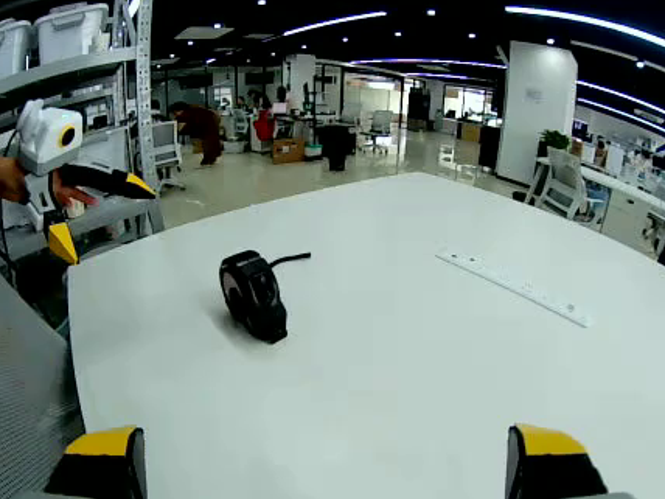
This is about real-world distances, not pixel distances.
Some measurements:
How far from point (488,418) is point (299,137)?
about 5.171 m

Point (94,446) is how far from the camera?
about 0.074 m

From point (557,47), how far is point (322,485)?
about 5.957 m

